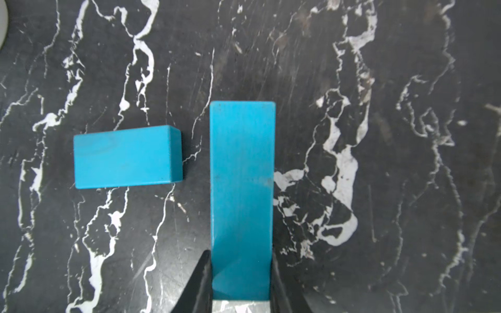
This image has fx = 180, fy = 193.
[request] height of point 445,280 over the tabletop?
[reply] ~0.000 metres
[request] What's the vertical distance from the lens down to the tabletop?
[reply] ~0.101 metres
